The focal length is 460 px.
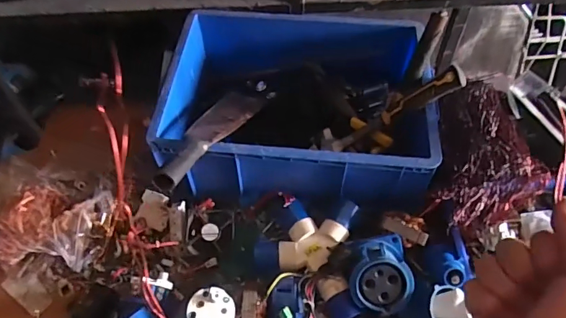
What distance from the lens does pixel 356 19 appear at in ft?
3.266

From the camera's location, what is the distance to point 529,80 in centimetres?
92.0

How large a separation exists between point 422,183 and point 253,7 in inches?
20.67

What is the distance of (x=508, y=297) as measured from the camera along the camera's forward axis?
0.991ft

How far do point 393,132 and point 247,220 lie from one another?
32.1 cm

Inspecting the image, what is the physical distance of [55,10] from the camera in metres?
0.975

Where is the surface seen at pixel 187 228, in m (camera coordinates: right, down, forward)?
(-0.169, 0.123, 0.810)

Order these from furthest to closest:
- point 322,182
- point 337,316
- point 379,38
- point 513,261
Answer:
point 379,38 > point 322,182 > point 337,316 > point 513,261

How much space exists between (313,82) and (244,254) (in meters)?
0.399

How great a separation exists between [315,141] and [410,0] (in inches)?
15.24

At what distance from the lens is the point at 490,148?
2.393 ft

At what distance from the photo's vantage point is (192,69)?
934 mm

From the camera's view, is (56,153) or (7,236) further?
(56,153)

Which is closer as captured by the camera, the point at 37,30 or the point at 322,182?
the point at 322,182

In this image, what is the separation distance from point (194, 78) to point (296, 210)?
0.370 meters

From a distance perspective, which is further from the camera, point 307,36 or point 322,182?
point 307,36

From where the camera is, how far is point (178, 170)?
647 mm

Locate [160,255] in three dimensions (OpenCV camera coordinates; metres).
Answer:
(-0.221, 0.174, 0.825)

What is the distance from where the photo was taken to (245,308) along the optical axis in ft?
2.293

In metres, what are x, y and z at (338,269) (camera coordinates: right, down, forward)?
(0.089, 0.179, 0.737)

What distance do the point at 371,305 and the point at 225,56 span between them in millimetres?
606

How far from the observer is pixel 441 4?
996 millimetres

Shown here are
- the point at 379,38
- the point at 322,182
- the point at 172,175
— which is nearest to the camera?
the point at 172,175
